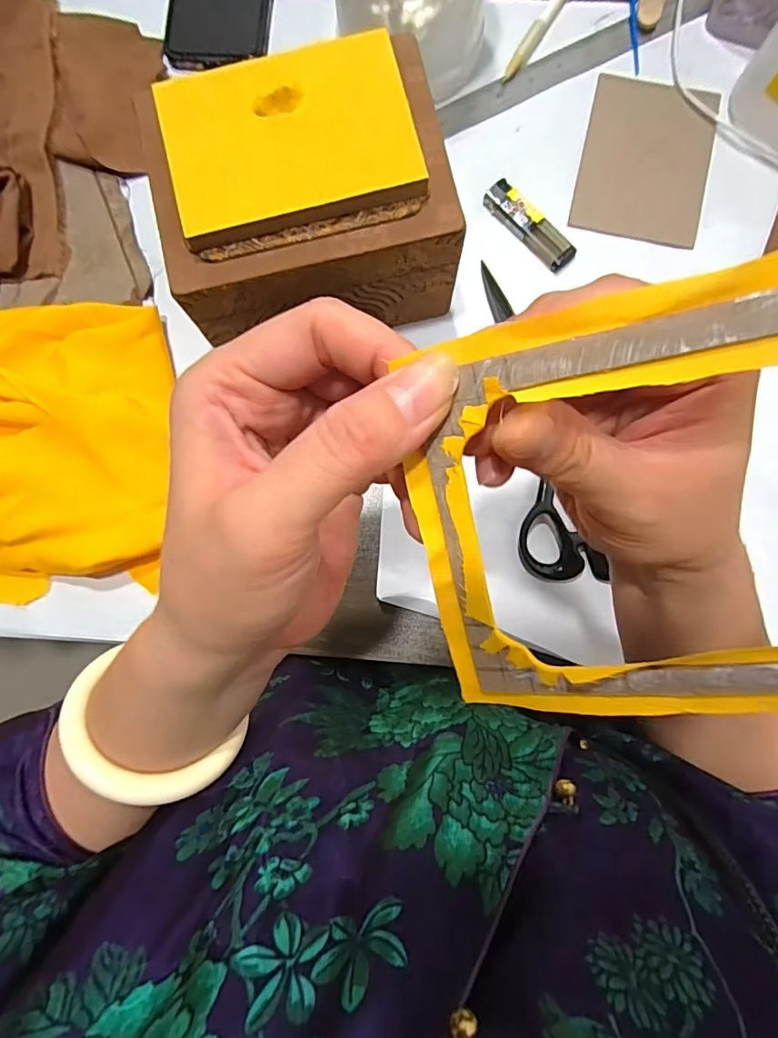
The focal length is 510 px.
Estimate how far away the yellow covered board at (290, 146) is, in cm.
29.4
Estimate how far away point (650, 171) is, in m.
0.393
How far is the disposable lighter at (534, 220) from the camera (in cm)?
39.1
